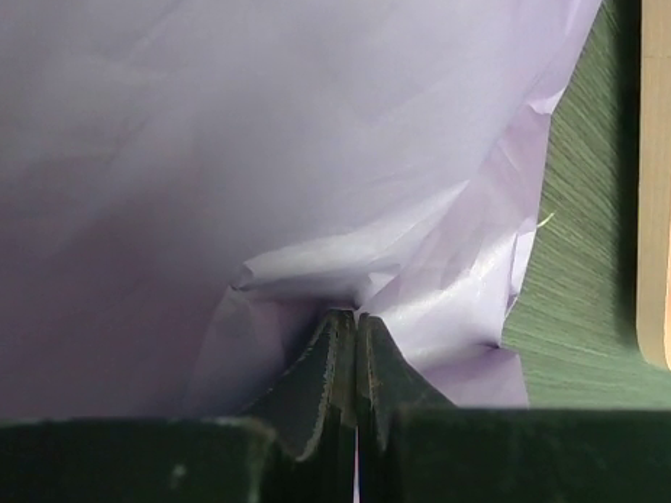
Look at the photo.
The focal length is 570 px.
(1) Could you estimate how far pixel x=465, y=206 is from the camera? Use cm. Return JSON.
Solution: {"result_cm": 17.3}
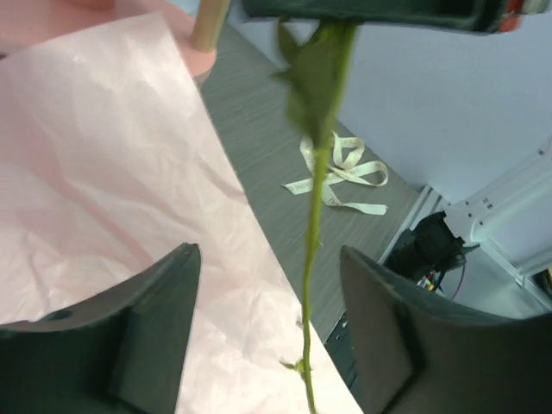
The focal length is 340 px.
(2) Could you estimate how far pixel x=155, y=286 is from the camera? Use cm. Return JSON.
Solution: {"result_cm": 9.4}
